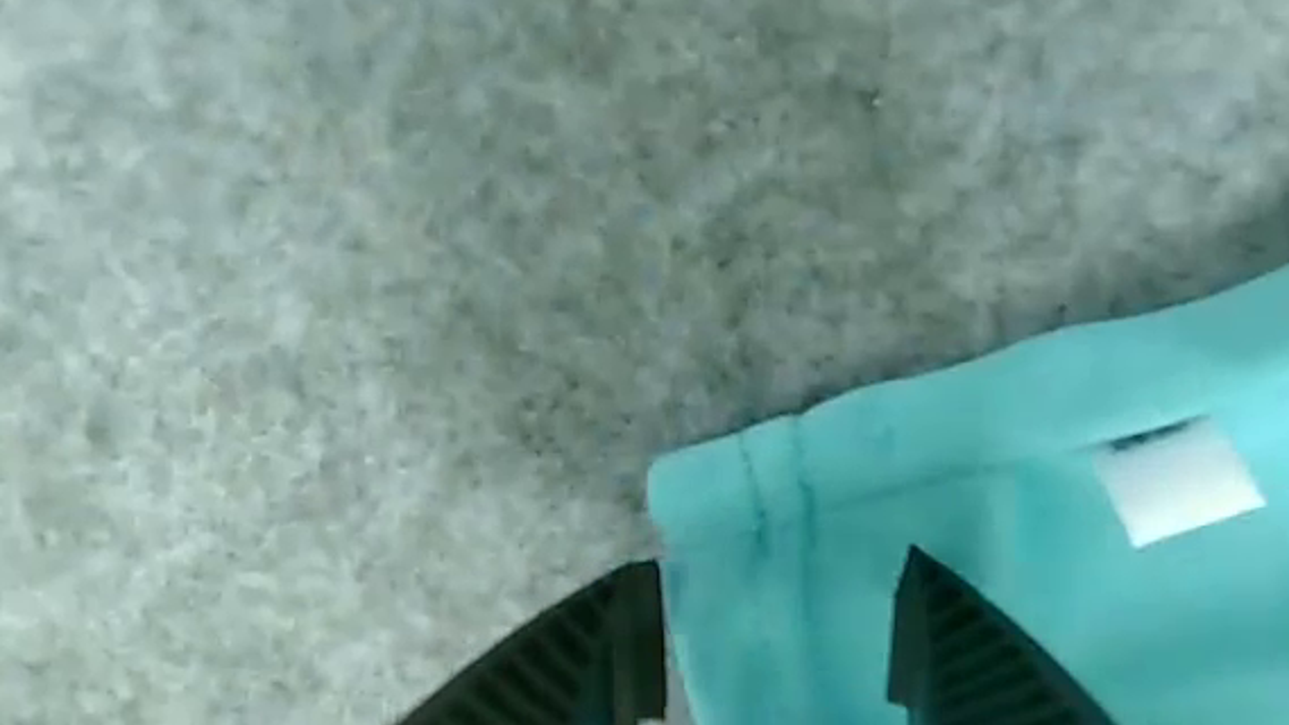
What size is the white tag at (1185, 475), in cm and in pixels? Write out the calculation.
True size ≈ 1.5 cm
Opposite edges: (1113, 499), (1240, 458)
Apparent size = √((1240 - 1113)² + (499 - 458)²) = 133 px
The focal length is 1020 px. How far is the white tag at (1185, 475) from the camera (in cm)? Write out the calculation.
Depth = focal length · true size / apparent size = 1020 · 1.5 / 133 = 11.5 cm
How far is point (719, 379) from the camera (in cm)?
13.1
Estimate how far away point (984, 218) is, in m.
0.125
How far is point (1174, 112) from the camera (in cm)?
12.1
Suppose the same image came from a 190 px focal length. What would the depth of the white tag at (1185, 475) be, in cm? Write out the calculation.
Depth = focal length · true size / apparent size = 190 · 1.5 / 133 = 2.1 cm
